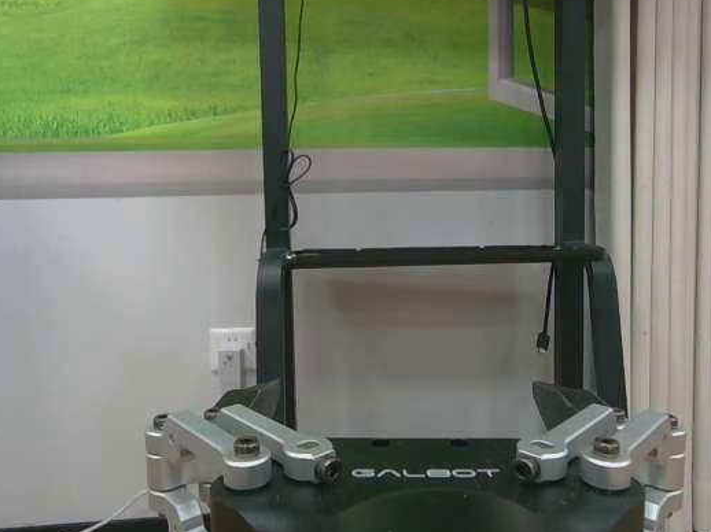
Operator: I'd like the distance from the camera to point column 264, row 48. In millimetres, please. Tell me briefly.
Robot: Point column 264, row 48 sits 906 mm from the camera.
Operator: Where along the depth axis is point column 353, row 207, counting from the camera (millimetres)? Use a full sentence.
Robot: Measured from the camera, point column 353, row 207 is 1064 mm away.
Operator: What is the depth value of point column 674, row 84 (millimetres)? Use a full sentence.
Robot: Seen from the camera, point column 674, row 84 lies at a depth of 936 mm.
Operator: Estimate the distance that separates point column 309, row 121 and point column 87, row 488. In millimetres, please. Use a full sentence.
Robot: Point column 309, row 121 and point column 87, row 488 sit about 842 mm from each other.
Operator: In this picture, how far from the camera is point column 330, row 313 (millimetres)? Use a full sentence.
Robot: The camera sees point column 330, row 313 at a depth of 1079 mm.
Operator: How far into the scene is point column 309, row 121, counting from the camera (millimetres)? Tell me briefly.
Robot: The camera depth at point column 309, row 121 is 1045 mm.
